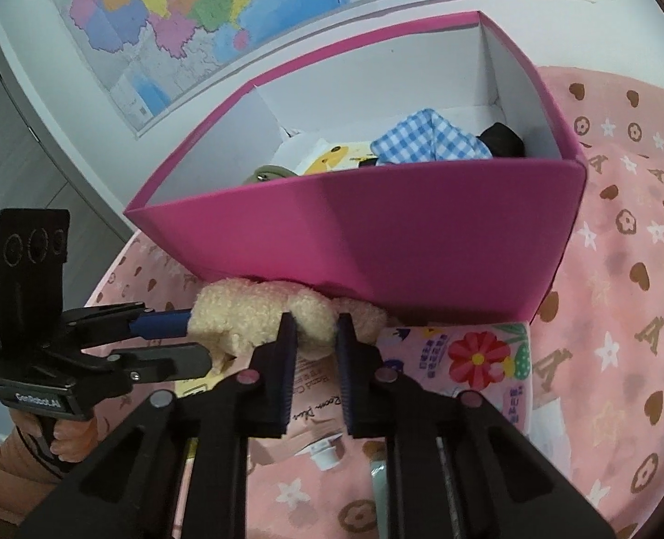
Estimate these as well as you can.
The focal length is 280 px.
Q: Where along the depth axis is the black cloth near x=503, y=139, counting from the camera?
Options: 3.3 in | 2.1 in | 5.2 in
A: 5.2 in
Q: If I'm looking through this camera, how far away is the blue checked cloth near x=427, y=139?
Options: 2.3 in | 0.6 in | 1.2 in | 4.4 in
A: 4.4 in
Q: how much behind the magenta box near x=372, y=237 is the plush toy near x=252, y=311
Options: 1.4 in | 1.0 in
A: 1.4 in
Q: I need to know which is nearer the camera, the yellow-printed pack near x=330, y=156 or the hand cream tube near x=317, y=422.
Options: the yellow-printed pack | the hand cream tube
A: the hand cream tube
